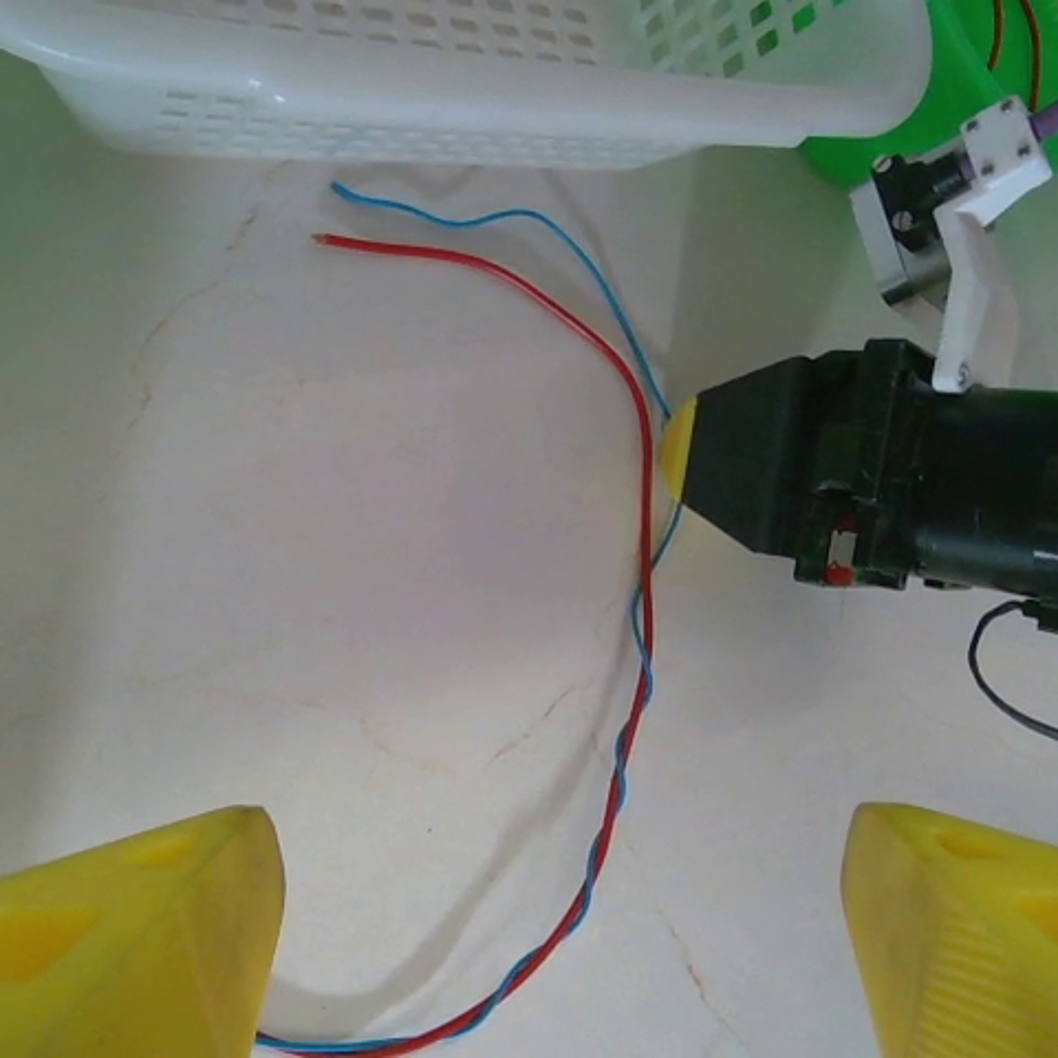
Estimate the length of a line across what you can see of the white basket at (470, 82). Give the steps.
Real span: about 23.0 cm
Opposite edges: (54, 83), (924, 83)
Span in the image = 924 - 54 = 870 px
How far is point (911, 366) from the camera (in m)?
0.228
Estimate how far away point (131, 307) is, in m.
0.242
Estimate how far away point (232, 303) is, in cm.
25.5
